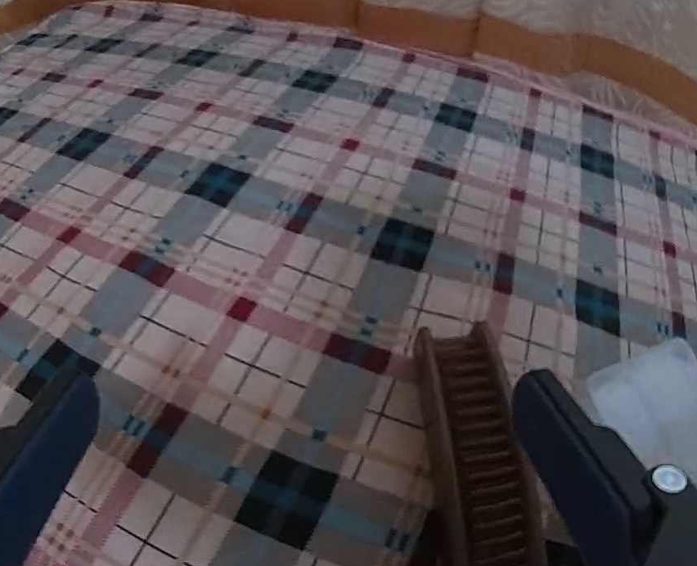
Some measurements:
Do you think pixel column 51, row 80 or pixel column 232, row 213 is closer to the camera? pixel column 232, row 213
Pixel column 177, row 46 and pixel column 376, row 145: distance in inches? 6.7 in
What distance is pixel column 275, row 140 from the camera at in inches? 9.1 in
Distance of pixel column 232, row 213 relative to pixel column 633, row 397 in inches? 6.3 in
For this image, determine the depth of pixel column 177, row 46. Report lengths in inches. 11.7 in
